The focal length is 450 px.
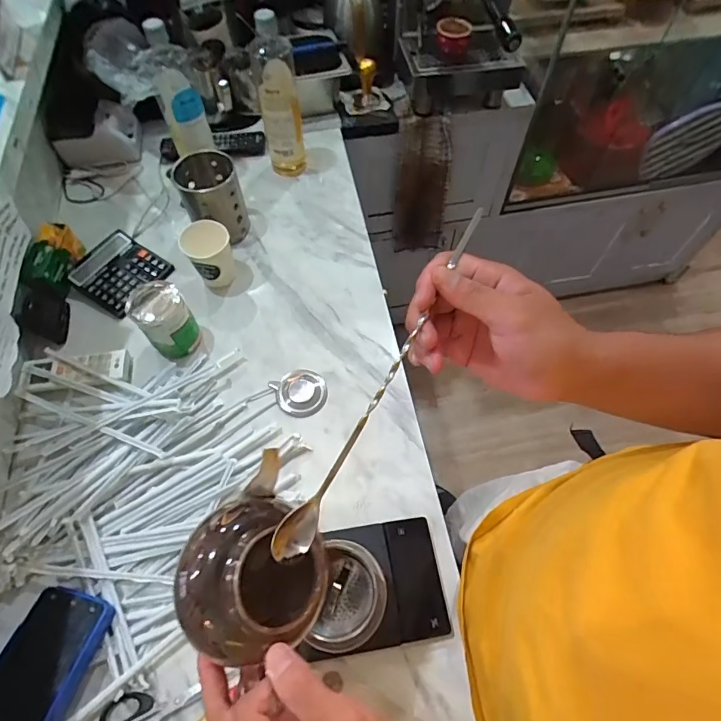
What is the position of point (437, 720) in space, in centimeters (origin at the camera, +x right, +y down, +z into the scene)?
(8.3, 38.6, 48.4)

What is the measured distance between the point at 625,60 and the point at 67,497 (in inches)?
70.09

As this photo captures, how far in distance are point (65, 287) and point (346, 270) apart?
0.472m

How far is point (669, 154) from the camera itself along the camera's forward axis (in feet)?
4.059

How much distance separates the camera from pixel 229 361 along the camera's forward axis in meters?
0.697

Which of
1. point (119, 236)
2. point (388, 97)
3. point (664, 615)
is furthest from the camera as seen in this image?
point (388, 97)

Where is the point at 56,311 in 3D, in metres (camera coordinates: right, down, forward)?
(-0.490, -0.080, 0.728)

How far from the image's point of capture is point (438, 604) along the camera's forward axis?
1.743 ft

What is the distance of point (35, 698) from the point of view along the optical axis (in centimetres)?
54.6

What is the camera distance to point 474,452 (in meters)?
1.507

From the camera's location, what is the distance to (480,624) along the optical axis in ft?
1.339

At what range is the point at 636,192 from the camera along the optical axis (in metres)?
1.336

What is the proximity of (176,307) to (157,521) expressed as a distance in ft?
0.941

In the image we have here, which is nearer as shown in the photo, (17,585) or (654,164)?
(17,585)

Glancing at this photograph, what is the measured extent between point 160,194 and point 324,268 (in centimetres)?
37.8

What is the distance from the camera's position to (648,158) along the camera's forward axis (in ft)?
4.023

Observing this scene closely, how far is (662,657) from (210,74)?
108.8cm

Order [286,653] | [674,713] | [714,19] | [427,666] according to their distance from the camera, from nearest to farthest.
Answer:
1. [674,713]
2. [286,653]
3. [427,666]
4. [714,19]

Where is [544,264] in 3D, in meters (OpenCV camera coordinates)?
(0.629, -0.329, 1.540)

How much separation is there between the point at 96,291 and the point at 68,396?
7.43 inches

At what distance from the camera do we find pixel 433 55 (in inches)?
38.52

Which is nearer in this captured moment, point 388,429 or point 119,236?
point 388,429

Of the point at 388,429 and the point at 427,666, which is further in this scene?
the point at 388,429
